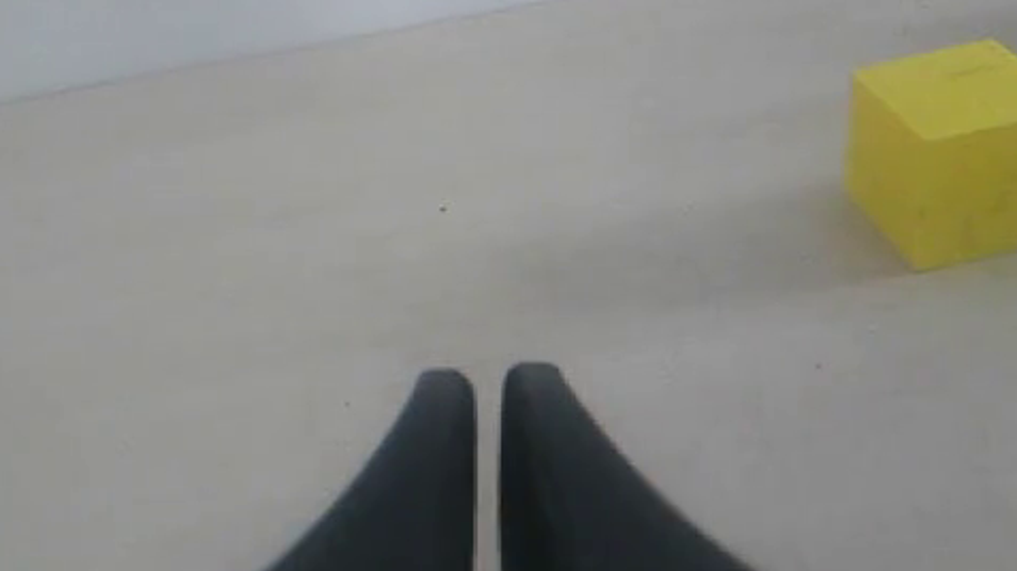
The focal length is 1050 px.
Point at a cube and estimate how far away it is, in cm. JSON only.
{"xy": [964, 150], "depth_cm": 36.6}
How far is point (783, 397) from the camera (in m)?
0.350
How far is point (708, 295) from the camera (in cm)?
39.9
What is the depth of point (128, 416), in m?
0.389
